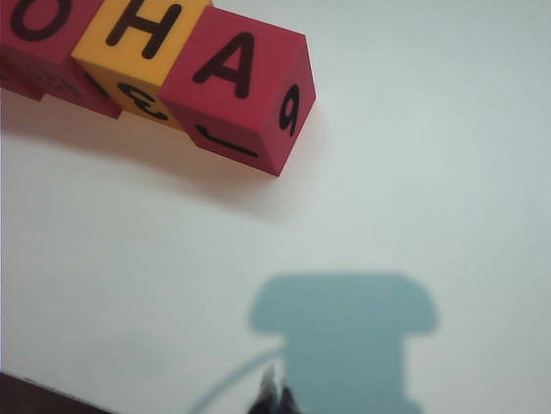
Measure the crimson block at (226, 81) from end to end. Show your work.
Real size ≈ 7.0 cm
Opposite edges: (176, 62), (308, 112)
Size in pixels = √((308 - 176)² + (112 - 62)²) = 141 px
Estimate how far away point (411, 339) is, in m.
0.208
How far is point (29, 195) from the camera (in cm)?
24.3
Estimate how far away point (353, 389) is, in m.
0.204
